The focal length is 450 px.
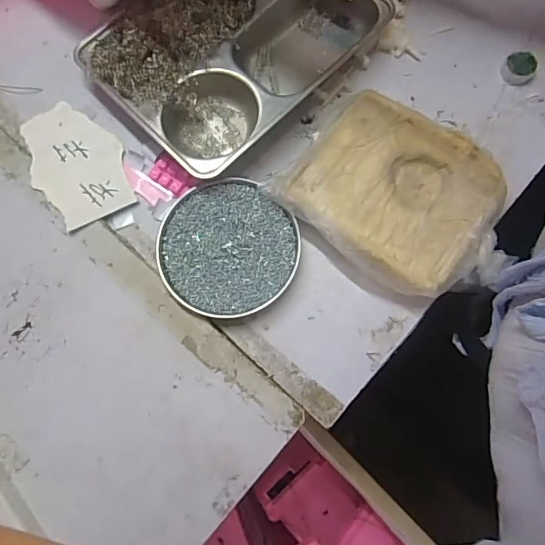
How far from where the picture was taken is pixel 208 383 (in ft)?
1.39

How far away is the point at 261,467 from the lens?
40.9cm

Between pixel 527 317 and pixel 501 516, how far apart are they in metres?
0.13

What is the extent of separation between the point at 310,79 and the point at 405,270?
0.774 feet

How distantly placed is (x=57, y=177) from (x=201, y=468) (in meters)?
0.32

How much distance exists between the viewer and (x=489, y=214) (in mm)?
420

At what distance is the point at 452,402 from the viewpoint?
1.671 feet

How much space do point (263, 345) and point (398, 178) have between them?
0.22 meters

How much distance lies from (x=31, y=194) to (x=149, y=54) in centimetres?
18.8

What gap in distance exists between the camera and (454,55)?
0.49m

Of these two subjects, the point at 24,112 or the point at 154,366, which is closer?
the point at 154,366

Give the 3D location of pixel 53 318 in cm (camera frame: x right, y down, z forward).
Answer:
(-21.1, 4.3, 44.7)

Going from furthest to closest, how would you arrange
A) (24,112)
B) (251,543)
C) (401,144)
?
1. (251,543)
2. (24,112)
3. (401,144)

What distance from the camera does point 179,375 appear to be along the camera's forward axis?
42.8 centimetres

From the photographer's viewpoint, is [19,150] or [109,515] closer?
[109,515]

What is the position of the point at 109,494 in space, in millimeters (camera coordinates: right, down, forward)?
(-140, 191, 405)

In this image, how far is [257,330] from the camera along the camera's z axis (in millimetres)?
443

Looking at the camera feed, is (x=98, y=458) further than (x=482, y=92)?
No

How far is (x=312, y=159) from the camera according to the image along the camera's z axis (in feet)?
1.47

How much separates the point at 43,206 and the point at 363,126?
33.7cm

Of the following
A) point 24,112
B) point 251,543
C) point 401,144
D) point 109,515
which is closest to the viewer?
point 109,515

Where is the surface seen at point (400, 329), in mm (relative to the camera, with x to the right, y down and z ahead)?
(123, 54, 435)

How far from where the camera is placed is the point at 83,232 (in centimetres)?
46.1
